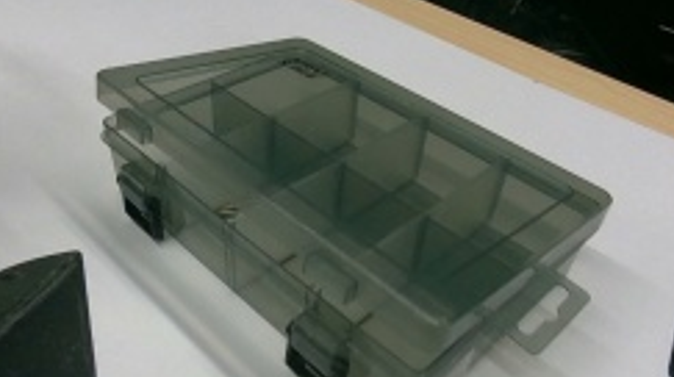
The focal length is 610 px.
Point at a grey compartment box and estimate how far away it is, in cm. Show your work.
Position in the image: (409, 242)
Edge pixels: (112, 115), (547, 337)
Apparent size = sqrt((547 - 112)^2 + (337 - 115)^2) = 488 px
True size ≈ 20.6 cm
Depth = focal length * true size / apparent size = 610 * 20.6 / 488 = 25.8 cm
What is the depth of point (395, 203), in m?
0.256
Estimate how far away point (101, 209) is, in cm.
29.9
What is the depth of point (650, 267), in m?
0.294
